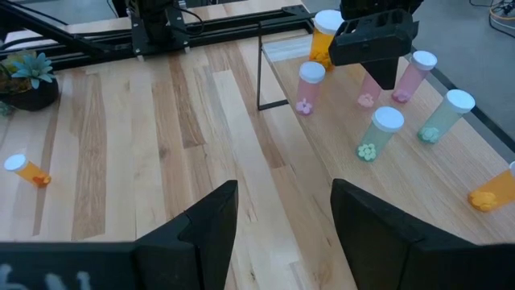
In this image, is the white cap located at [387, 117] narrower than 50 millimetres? yes
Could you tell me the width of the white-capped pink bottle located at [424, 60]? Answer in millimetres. 23 millimetres
